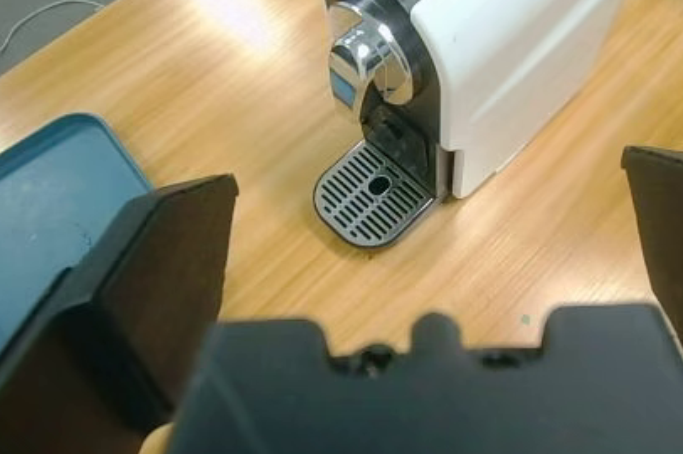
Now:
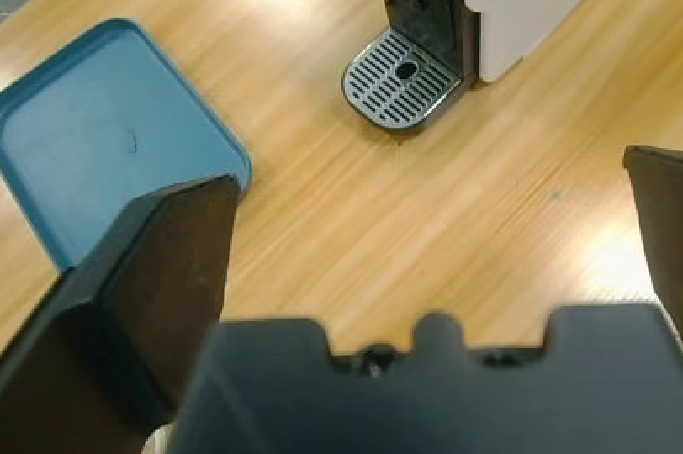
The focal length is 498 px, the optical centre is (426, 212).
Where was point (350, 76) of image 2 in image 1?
[322, 189]
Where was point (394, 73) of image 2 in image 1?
[367, 187]
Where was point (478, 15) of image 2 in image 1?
[453, 153]
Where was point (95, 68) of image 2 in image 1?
[53, 163]
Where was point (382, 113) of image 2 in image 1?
[354, 229]
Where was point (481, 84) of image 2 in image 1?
[454, 200]
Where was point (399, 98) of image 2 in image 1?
[371, 214]
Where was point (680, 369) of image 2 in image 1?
on the gripper
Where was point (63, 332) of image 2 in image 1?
on the gripper
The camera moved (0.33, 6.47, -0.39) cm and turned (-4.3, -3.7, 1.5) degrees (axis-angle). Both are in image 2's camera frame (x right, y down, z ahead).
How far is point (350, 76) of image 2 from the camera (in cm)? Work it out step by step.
Same point in image 1: (322, 189)
Lens distortion: small
With the camera's turn undone = (322, 189) rotated by (4.3, 3.7, -1.5) degrees = (354, 154)
Parallax in y = 154 - 76 = 78 px
Pixels from centre = 154 - 212 = -58 px
Depth = (focal length * move down - pixels from centre * move ahead) / parallax = (498 * 6.47 - (-58) * (-0.39)) / 78 = (3222.06 - 22.62) / 78 = 3199.44 / 78 = 41.0 cm
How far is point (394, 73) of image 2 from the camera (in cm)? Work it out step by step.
Same point in image 1: (367, 187)
Lens distortion: small
With the camera's turn undone = (367, 187) rotated by (4.3, 3.7, -1.5) degrees = (398, 151)
Parallax in y = 151 - 73 = 78 px
Pixels from centre = 151 - 212 = -61 px
Depth = (focal length * move down - pixels from centre * move ahead) / parallax = (498 * 6.47 - (-61) * (-0.39)) / 78 = (3222.06 - 23.79) / 78 = 3198.27 / 78 = 41.0 cm
